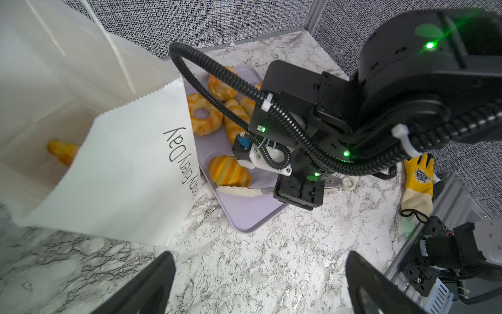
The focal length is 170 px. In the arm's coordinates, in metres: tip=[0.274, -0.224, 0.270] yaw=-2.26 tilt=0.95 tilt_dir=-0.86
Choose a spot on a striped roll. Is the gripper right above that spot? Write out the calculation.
Striped roll: pixel (228, 171)
Going straight down, the gripper lands at: (222, 257)
Gap right in the image ≈ -0.003 m
Gap up in the image ≈ 0.142 m
Image right, in the arm's axes = (cos(yaw), sin(yaw)) = (cos(-2.26), sin(-2.26)) = (-0.636, -0.772)
Image up, in the arm's axes = (-sin(yaw), cos(yaw)) = (0.772, -0.636)
Move = gap right * image right + gap up * image up = -0.003 * (-0.636, -0.772) + 0.142 * (0.772, -0.636) = (0.112, -0.088) m
Goal = tip + move = (0.274, -0.224) + (0.112, -0.088) = (0.386, -0.312) m
Length of the move = sqrt(0.112^2 + (-0.088)^2) = 0.142 m
Lined up (within 0.02 m)? 0.142 >= 0.02, so no
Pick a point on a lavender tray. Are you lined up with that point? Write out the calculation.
Lavender tray: pixel (244, 217)
Going straight down, the gripper lands at: (222, 257)
Gap right in the image ≈ 0.039 m
Gap up in the image ≈ 0.067 m
Image right, in the arm's axes = (cos(yaw), sin(yaw)) = (cos(-2.26), sin(-2.26)) = (-0.636, -0.772)
Image up, in the arm's axes = (-sin(yaw), cos(yaw)) = (0.772, -0.636)
Move = gap right * image right + gap up * image up = 0.039 * (-0.636, -0.772) + 0.067 * (0.772, -0.636) = (0.027, -0.073) m
Goal = tip + move = (0.274, -0.224) + (0.027, -0.073) = (0.301, -0.297) m
Length of the move = sqrt(0.027^2 + (-0.073)^2) = 0.078 m
Lined up (within 0.02 m)? 0.078 >= 0.02, so no
